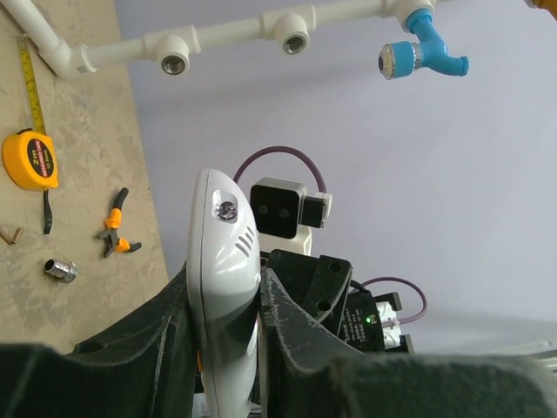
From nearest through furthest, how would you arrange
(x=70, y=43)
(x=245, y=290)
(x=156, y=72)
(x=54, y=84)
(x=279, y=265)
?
(x=245, y=290), (x=279, y=265), (x=54, y=84), (x=70, y=43), (x=156, y=72)

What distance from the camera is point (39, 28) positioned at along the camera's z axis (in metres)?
0.394

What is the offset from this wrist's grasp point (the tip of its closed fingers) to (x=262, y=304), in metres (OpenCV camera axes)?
(0.014, 0.004, -0.032)

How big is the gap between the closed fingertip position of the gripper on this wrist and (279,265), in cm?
13.0

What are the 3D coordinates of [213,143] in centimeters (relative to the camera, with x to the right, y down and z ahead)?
(-14.3, -14.3, 81.0)

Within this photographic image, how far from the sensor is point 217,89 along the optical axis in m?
0.806

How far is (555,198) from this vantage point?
86.1 cm

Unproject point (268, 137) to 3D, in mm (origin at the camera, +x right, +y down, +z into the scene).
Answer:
(-24, -155, 813)

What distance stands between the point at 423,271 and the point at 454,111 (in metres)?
0.355

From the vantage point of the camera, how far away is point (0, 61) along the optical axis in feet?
1.149

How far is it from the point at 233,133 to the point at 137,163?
21.7 centimetres

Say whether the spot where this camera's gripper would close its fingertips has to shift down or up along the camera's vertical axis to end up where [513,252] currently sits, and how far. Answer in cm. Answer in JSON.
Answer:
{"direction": "down", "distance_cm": 7.2}

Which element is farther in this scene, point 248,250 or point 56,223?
point 56,223

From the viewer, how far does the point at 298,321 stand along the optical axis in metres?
0.100

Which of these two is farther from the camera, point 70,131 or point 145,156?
point 145,156

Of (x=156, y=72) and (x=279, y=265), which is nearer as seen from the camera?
(x=279, y=265)

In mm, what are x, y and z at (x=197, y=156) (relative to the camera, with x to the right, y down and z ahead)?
(-180, -115, 810)

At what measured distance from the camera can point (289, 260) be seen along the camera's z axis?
276 millimetres

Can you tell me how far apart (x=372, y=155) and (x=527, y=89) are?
0.358 m

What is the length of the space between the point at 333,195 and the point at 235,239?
0.736 meters

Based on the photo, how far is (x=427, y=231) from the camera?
2.792 ft

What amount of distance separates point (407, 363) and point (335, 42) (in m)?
0.863

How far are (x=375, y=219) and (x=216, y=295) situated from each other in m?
0.774

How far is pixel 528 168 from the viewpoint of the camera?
33.52 inches

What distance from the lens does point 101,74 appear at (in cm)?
60.5

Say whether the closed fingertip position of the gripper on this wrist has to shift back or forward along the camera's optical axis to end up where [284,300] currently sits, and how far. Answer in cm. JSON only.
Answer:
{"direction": "back", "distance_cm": 3.1}

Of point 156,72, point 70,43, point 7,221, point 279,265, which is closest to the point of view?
point 279,265
